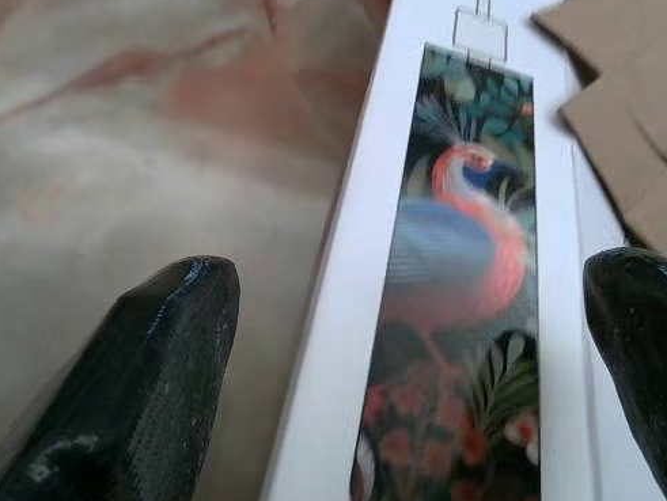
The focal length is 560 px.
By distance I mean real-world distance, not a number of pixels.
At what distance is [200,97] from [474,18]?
9.0cm

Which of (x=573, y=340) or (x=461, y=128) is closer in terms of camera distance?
(x=573, y=340)

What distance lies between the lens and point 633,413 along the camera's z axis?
3.32 inches

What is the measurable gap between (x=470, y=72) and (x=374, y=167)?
0.165ft

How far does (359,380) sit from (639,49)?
158 millimetres

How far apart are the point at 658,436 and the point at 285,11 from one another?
183 mm

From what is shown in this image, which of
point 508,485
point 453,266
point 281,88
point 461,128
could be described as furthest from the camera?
point 281,88

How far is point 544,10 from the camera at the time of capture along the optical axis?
17.6 cm

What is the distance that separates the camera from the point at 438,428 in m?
0.10

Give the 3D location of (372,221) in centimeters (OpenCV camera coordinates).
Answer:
(0.9, -0.6, 12.1)

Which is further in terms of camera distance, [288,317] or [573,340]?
[288,317]

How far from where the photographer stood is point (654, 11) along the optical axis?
0.20 metres

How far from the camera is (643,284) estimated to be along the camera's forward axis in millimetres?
80

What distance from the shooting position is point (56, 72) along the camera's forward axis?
0.548 feet

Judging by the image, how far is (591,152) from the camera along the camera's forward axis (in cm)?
15.0

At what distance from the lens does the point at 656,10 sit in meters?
0.20

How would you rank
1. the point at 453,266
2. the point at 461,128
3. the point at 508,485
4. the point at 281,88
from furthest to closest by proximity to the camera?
the point at 281,88, the point at 461,128, the point at 453,266, the point at 508,485

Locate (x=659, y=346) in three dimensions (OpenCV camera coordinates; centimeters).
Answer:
(4.5, 1.3, 7.4)

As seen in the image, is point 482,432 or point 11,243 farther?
point 11,243

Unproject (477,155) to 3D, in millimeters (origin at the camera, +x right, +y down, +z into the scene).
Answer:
(37, -24, 137)

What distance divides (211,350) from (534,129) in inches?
4.18

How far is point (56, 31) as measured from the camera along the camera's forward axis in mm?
176

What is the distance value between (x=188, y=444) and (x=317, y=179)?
0.10m
